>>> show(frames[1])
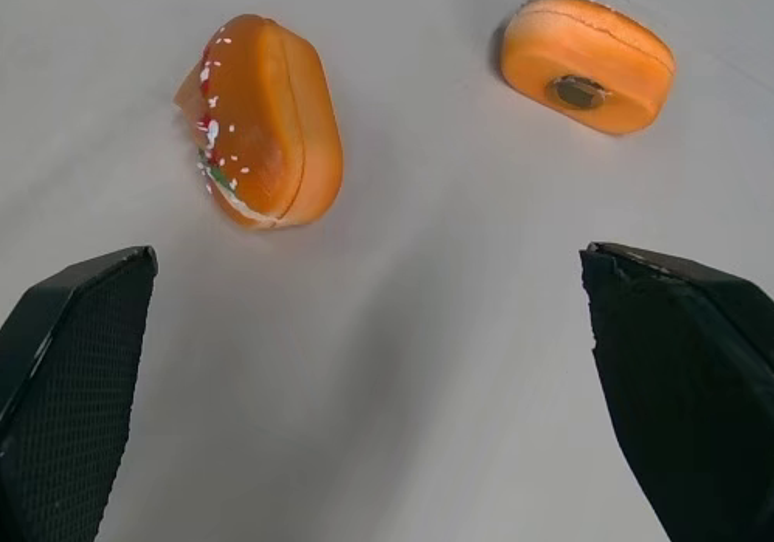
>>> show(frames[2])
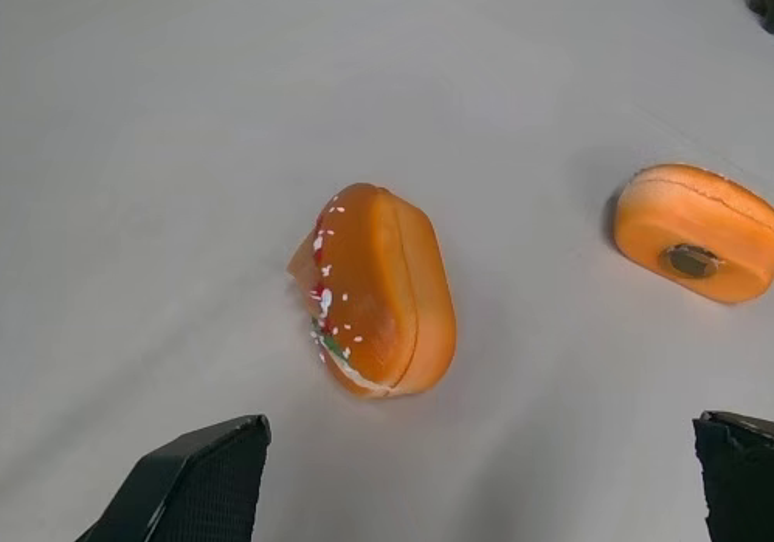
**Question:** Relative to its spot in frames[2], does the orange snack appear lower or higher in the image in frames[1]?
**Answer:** higher

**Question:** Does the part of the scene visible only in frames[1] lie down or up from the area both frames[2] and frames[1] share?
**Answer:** down

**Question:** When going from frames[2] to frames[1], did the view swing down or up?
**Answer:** down

